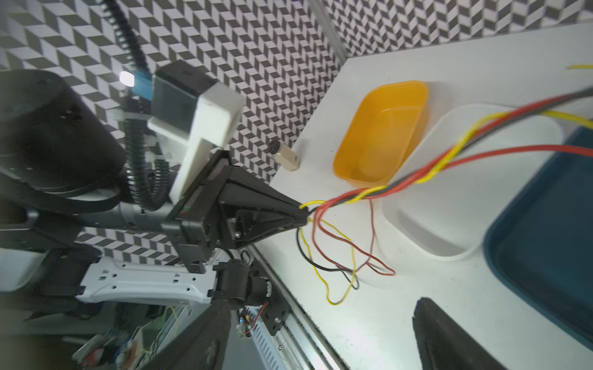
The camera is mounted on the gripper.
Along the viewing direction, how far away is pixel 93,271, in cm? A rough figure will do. 35 centimetres, roughly.
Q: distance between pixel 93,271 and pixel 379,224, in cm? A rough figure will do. Straight line: 52 centimetres.
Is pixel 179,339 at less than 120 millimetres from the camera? Yes
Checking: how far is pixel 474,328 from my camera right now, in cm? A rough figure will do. Maybe 29 centimetres.
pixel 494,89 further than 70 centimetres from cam No
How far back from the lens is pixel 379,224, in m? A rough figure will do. Roughly 0.44 metres.
